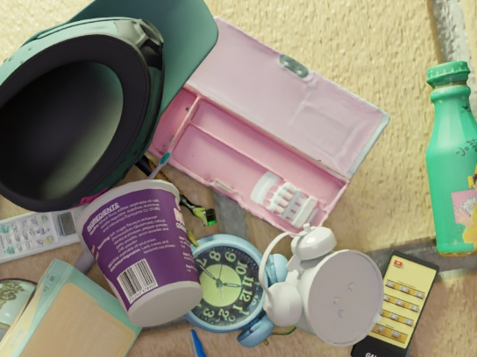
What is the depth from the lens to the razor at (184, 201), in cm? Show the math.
Edge pixels: (138, 160), (216, 223)
Real size across the line of sight ≈ 11.7 cm
Size in pixels = √((216 - 138)² + (223 - 160)²) = 100 px
Focal length ≈ 800 px
Depth = focal length × real size / size in pixels = 800 × 11.7 / 100 = 93.6 cm
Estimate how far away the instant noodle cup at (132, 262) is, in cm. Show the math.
Edge pixels: (122, 184), (156, 326)
Real size across the line of sight ≈ 15.7 cm
Size in pixels = √((156 - 122)² + (326 - 184)²) = 146 px
Depth = focal length × real size / size in pixels = 800 × 15.7 / 146 = 86.0 cm
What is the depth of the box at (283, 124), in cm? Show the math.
Edge pixels: (183, 86), (350, 181)
Real size across the line of sight ≈ 21.9 cm
Size in pixels = √((350 - 183)² + (181 - 86)²) = 192 px
Depth = focal length × real size / size in pixels = 800 × 21.9 / 192 = 91.2 cm
